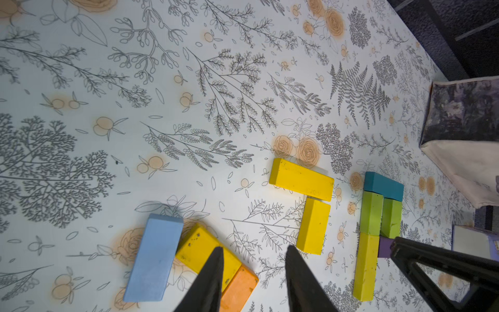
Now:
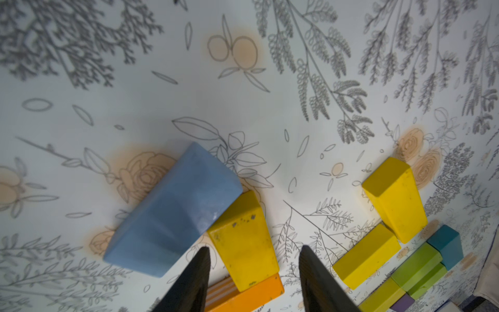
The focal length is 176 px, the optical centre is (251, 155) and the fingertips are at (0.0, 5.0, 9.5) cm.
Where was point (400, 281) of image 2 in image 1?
[366, 230]
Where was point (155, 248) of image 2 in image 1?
[149, 281]
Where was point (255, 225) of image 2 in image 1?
[202, 239]
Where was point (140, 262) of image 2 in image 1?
[144, 294]
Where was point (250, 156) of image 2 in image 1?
[185, 204]
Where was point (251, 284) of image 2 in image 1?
[226, 282]
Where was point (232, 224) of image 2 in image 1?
[188, 244]
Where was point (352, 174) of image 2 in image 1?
[257, 180]
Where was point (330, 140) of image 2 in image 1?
[227, 171]
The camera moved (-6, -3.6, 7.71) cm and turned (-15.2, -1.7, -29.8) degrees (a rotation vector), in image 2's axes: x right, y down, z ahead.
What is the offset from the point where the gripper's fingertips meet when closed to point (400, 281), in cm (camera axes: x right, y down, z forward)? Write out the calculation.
In image 1: (366, 230)
Lens distortion: small
Corrected for the turn = (366, 230) rotated by (15.2, 1.7, 29.8) degrees = (324, 225)
Disparity in x = 324 − 400 = -76 px
Pixels from centre = 324 − 251 = 73 px
Depth = (focal length × move right − pixels from centre × move ahead) / disparity = (176 × (-6) − 73 × 7.71) / (-76) = (-1056 − 562.83) / (-76) = -1618.83 / (-76) = 21.3 cm
Right of the camera ≈ 18.1 cm
Down from the camera ≈ 14.4 cm
Offset = (right, down, depth) − fingertips = (18.1, 14.4, 21.3) − (0.0, 5.0, 9.5) = (18.1, 9.4, 11.8) cm
Would closing now pinch that exact spot? no
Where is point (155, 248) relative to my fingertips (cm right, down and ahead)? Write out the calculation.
In image 1: (149, 281)
Lens distortion: small, but non-square pixels can throw off triangulation
Estimated depth ≈ 8.0 cm
Right of the camera ≈ -4.4 cm
Down from the camera ≈ 4.0 cm
Offset = (right, down, depth) − fingertips = (-4.4, 4.0, 8.0) − (0.0, 5.0, 9.5) = (-4.4, -1.0, -1.5) cm
Would closing now pinch that exact spot? maybe
